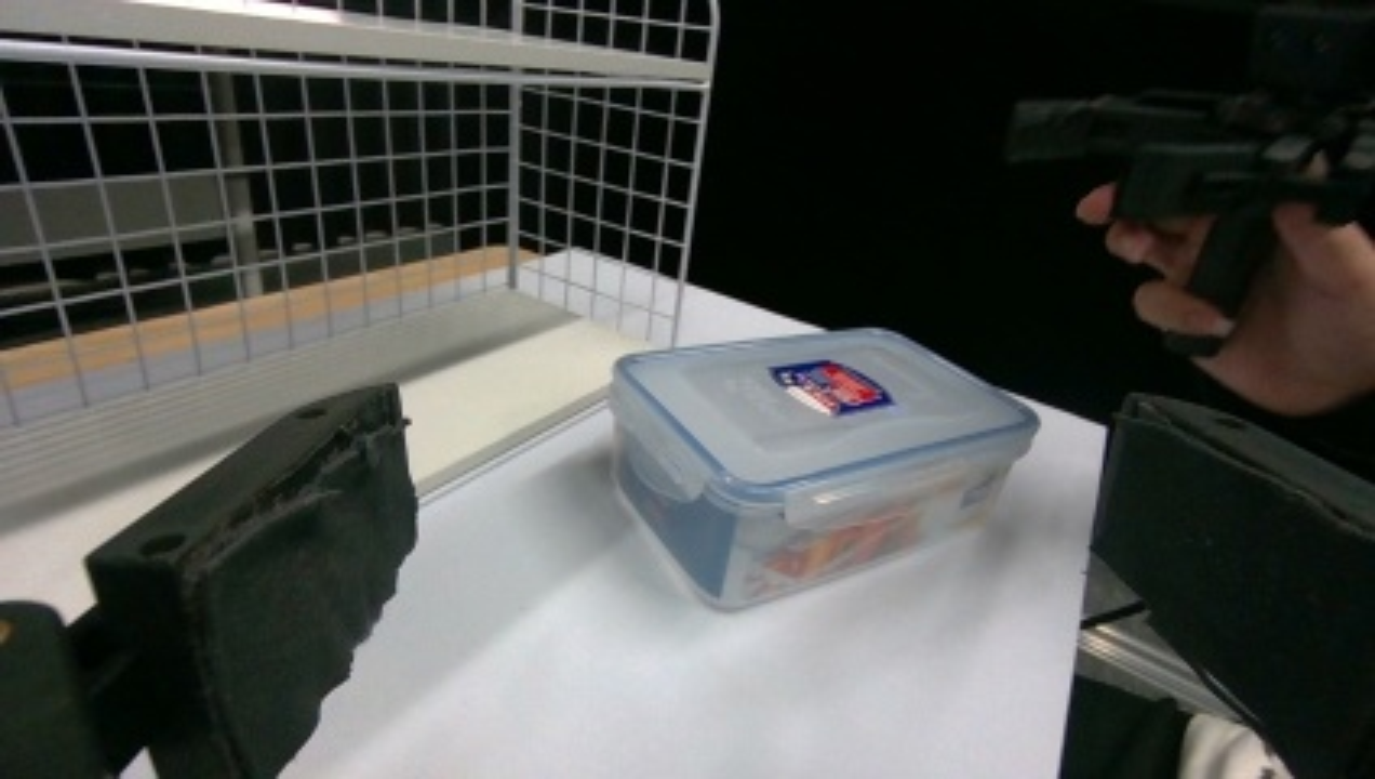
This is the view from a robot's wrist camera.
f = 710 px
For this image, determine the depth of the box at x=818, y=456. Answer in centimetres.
28.8 centimetres
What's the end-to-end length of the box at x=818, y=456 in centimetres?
19.8 centimetres
